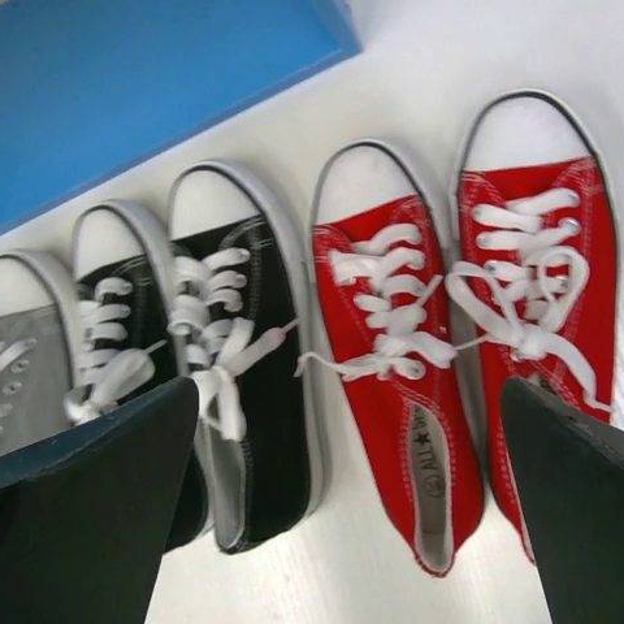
Q1. How far off is the grey shoe near (14,380) from the outer black shoe near (239,312)? Answer in millimeters. No need to be exact. Just the number.
A1. 186

Q2. quick check: the red shoe near (378,263) or the grey shoe near (14,380) closer to cam?
A2. red shoe

Q3. Tell me the distance from the viewpoint to the outer black shoe near (239,312). Answer in millimeters. No need to be exact. Just the number.
A3. 324

Q4. What's the span of the red shoe near (378,263) along its longest direction? Answer in millimeters. No need to be exact. Just the number.
A4. 234

